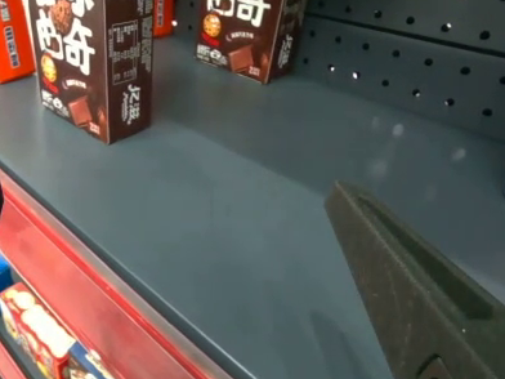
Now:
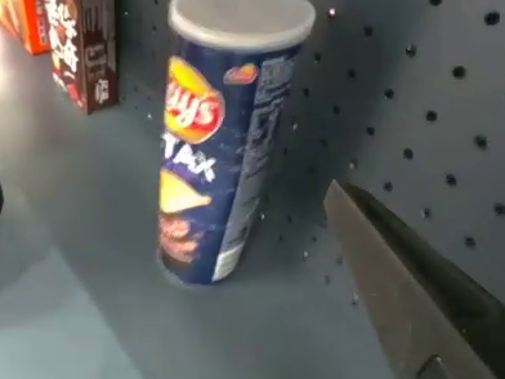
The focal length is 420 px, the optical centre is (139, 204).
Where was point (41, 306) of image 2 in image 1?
hidden
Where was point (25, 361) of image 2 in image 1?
hidden
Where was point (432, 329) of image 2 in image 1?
on the gripper
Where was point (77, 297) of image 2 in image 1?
hidden
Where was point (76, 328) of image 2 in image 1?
hidden
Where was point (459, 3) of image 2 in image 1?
out of view
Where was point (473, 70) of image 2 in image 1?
out of view
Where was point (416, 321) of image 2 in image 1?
on the gripper
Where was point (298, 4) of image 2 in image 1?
out of view
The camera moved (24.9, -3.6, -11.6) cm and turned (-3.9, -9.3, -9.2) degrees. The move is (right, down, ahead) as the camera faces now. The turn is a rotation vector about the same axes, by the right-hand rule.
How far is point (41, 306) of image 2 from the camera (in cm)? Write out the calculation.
Same point in image 1: hidden, so can't triangulate
Estimated depth: about 33.3 cm
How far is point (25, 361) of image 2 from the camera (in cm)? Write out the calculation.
Same point in image 1: hidden, so can't triangulate
Estimated depth: about 30.3 cm
